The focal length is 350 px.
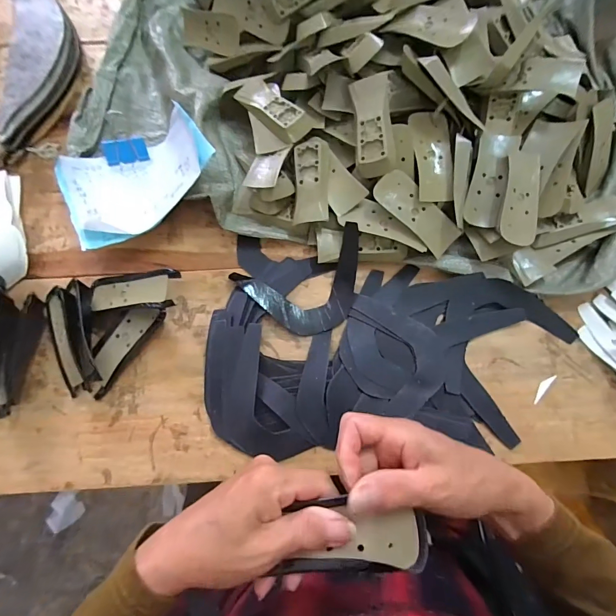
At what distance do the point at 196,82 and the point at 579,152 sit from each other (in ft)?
1.647

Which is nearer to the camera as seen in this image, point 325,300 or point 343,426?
point 343,426

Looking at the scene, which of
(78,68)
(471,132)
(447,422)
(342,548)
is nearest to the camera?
(342,548)

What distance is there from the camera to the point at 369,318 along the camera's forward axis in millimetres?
404

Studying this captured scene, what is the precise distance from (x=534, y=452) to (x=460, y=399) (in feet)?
0.304

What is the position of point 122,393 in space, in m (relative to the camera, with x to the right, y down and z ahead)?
(-0.204, 0.094, 0.389)

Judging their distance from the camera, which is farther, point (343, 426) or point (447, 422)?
point (447, 422)

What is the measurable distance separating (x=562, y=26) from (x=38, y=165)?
2.448 ft

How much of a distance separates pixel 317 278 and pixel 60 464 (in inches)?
13.31

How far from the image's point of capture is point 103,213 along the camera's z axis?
0.421 m

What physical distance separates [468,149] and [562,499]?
2.981 ft

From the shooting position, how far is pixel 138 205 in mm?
432

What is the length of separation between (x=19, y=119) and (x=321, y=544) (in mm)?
581

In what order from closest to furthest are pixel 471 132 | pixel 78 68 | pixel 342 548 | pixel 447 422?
pixel 342 548 → pixel 447 422 → pixel 471 132 → pixel 78 68

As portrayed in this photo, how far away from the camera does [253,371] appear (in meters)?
0.375

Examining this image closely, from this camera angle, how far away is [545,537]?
0.245 m

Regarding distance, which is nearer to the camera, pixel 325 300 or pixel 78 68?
pixel 325 300

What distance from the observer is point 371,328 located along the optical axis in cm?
40.1

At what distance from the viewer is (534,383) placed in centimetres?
39.5

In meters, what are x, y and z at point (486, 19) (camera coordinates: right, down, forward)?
(0.203, -0.327, 0.402)

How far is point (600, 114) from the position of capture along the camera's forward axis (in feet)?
1.345

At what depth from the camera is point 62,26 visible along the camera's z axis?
49.8 centimetres

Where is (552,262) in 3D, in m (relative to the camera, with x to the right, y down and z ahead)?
(0.284, -0.053, 0.411)
